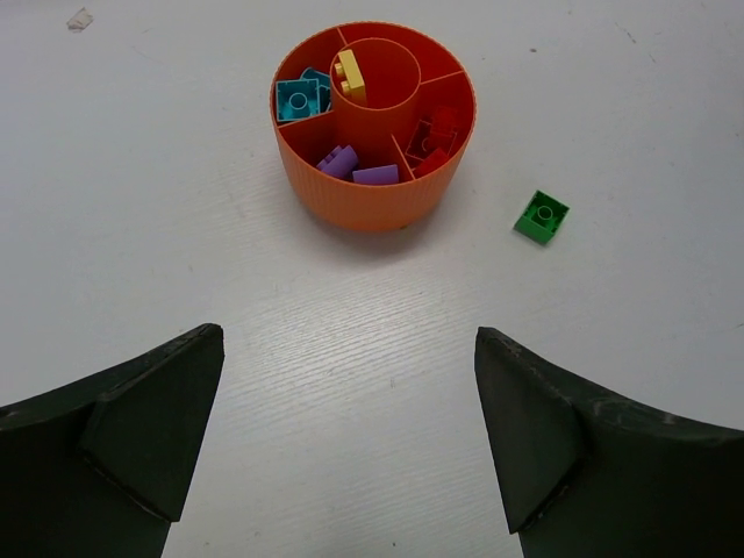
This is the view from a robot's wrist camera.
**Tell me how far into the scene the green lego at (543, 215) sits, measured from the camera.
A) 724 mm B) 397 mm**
B

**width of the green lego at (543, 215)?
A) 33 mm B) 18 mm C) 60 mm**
A

